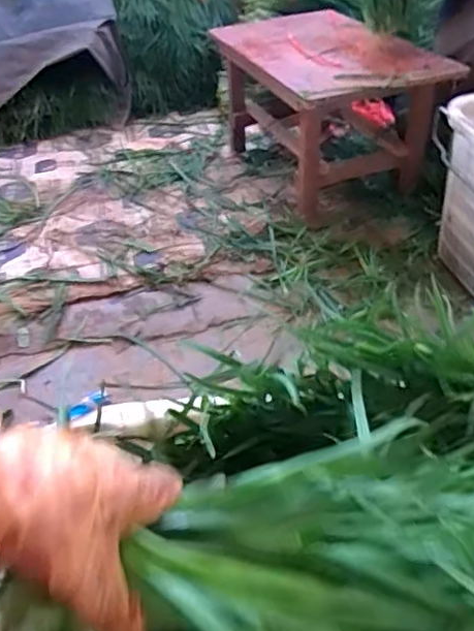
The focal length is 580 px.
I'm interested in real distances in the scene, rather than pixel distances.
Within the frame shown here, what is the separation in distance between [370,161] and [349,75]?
0.739 ft

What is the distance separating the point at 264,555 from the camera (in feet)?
1.08

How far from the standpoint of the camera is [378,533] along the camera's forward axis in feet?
1.26

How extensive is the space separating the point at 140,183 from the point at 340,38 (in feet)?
1.92

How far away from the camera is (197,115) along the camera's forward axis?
5.595 feet

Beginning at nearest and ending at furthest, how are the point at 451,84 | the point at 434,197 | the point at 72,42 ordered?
the point at 451,84
the point at 434,197
the point at 72,42

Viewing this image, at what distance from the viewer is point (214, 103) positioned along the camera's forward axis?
172.6 centimetres

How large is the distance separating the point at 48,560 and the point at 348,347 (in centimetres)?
34.5

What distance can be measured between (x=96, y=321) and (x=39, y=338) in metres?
0.11

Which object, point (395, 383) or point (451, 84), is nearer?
point (395, 383)

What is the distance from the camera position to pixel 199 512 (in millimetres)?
335

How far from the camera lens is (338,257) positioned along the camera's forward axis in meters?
1.23

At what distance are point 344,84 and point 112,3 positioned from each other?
87.9cm

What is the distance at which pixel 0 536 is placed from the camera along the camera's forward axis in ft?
0.86

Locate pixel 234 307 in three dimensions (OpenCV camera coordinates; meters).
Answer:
(-0.006, -0.020, 1.172)

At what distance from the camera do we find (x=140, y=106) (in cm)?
171.9

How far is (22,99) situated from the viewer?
1538 mm

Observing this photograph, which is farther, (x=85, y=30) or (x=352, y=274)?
(x=85, y=30)

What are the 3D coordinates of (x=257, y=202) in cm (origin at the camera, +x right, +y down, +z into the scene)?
(4.6, -26.2, 132.4)

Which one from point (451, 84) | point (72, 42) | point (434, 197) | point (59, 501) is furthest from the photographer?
point (72, 42)

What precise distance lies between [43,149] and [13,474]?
150.1 centimetres

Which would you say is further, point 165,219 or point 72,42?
point 72,42

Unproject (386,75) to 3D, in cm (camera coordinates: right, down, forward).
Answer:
(28.6, -45.9, 108.3)
